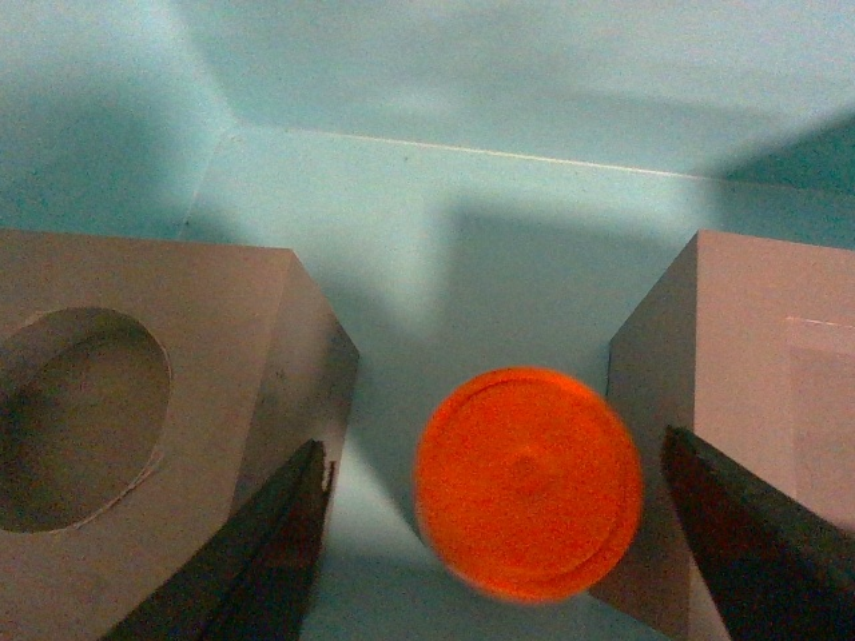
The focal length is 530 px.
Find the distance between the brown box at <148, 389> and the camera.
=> about 5.0 inches
